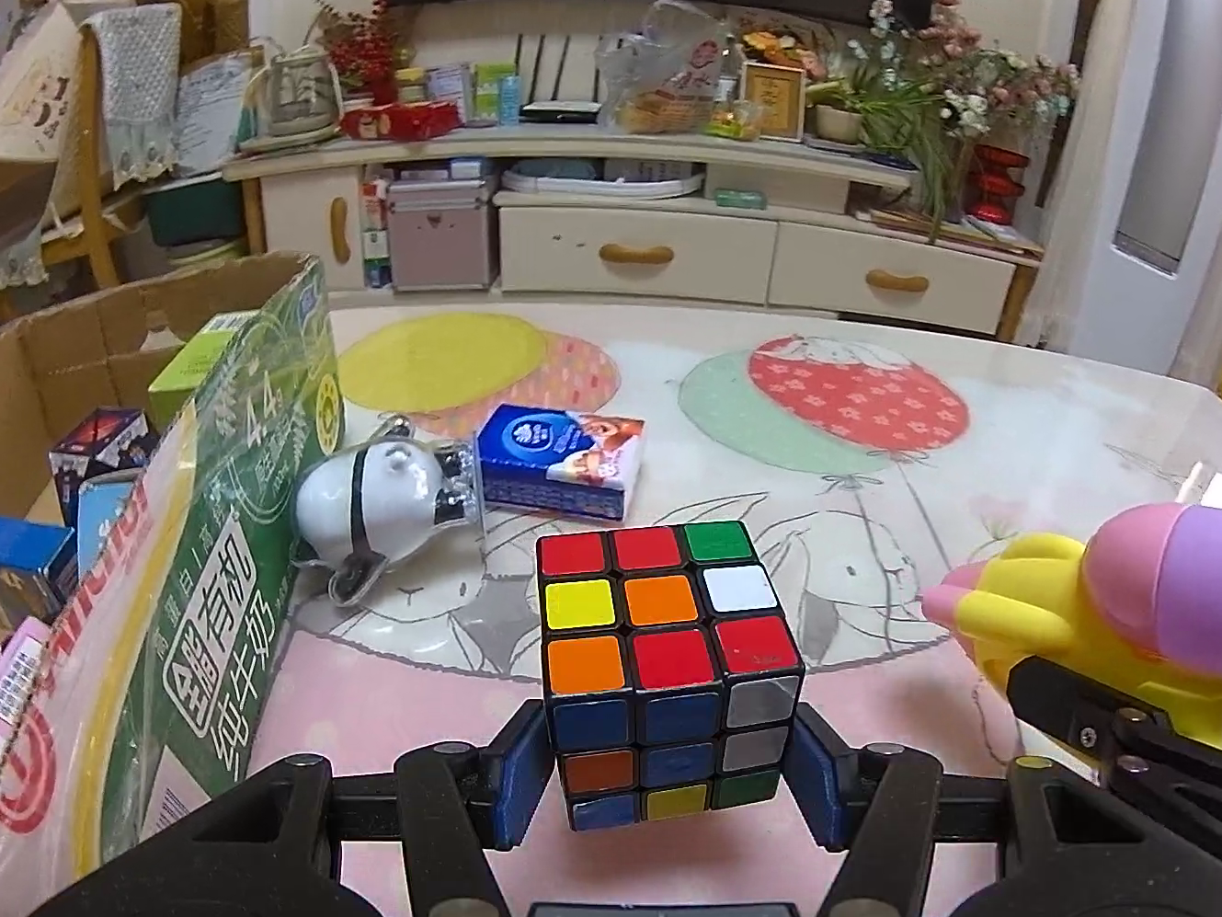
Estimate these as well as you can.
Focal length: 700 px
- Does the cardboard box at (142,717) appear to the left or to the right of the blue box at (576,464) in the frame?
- Left.
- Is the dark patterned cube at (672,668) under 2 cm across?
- No.
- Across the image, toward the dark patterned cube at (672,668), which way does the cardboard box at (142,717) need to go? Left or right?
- Right.
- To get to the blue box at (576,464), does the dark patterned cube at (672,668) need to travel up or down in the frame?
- Up.
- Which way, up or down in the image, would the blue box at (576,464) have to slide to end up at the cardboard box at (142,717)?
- Down.
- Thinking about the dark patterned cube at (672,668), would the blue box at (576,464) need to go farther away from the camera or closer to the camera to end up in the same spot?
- Closer.
